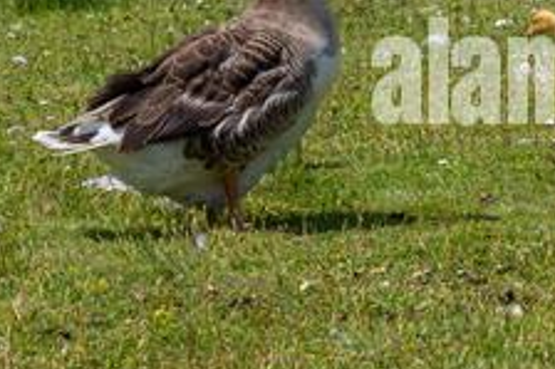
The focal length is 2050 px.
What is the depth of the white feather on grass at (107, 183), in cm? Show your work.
Edges: (82, 182), (133, 189)
Real size ≈ 31.9 cm
Size in pixels = √((133 − 82)² + (189 − 182)²) = 51 px
Distance = focal length × real size ÷ size in pixels = 2050 × 31.9 ÷ 51 = 1282.3 cm
